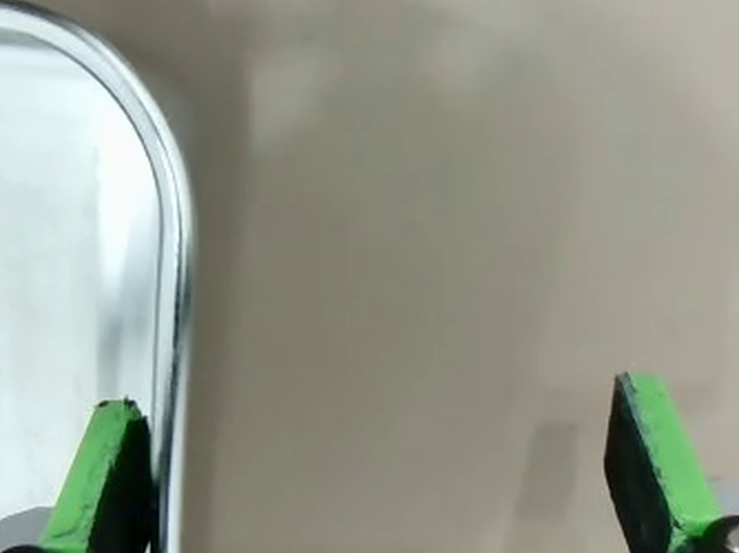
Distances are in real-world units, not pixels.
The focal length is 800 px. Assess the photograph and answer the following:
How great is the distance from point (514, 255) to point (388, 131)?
0.036m

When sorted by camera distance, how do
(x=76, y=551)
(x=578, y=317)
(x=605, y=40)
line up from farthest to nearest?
(x=578, y=317) → (x=605, y=40) → (x=76, y=551)

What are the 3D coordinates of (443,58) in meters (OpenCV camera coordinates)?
(0.014, -0.041, 0.148)

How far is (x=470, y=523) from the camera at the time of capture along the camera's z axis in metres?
0.186

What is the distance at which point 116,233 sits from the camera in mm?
158

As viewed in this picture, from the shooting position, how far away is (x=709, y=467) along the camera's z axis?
183 millimetres

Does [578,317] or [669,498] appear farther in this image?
[578,317]

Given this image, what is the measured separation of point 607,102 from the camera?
15.2 centimetres

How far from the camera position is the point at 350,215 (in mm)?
159

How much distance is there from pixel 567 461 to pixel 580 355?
2.8 centimetres

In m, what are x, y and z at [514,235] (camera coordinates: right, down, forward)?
(0.029, -0.008, 0.161)

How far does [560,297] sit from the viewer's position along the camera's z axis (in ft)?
0.545

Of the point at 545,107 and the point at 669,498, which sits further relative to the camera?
the point at 545,107

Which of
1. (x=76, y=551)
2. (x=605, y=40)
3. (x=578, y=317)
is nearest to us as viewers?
(x=76, y=551)

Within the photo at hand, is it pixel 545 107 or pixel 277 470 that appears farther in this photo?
pixel 277 470

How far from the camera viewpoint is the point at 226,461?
17.8cm

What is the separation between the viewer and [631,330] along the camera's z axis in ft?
0.555

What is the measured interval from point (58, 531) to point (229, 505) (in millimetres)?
85

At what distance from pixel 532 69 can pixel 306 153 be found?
0.047 meters

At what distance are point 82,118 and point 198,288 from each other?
42 millimetres

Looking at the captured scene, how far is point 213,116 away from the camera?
0.151 metres

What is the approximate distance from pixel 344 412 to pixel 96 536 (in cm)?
7.9

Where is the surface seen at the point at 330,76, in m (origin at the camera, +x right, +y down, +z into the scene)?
(-0.007, -0.038, 0.149)
